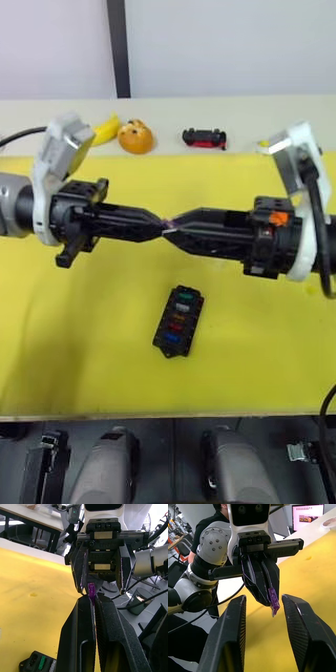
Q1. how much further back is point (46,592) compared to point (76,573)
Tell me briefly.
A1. By about 24.4cm.

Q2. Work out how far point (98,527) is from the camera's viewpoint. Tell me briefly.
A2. Maybe 14.9cm.

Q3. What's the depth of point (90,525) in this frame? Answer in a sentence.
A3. That's 15.3cm.

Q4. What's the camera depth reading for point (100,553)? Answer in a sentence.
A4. The camera is 15.9cm from point (100,553).

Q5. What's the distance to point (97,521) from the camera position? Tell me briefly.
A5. Maybe 15.9cm.

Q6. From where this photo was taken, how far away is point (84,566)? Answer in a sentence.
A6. I'd estimate 12.5cm.

